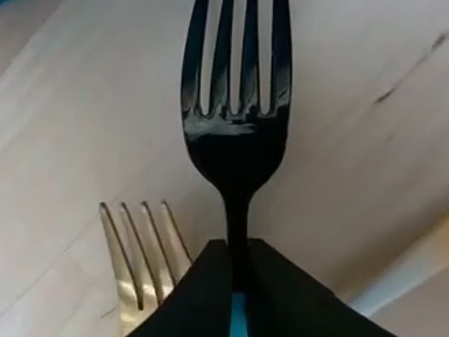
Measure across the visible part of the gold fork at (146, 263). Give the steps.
Physical size ≈ 2.1 cm
Edges: (114, 269), (189, 256)
Apparent size = √((189 − 114)² + (269 − 256)²) = 76 px
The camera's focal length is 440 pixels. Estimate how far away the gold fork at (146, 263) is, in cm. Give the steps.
Distance = focal length × physical size ÷ apparent size = 440 × 2.1 ÷ 76 = 12.2 cm
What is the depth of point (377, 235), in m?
0.105
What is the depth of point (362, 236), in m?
0.106
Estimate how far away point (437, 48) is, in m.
0.098
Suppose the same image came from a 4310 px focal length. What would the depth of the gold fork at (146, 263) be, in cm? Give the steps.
Distance = focal length × physical size ÷ apparent size = 4310 × 2.1 ÷ 76 = 119.1 cm
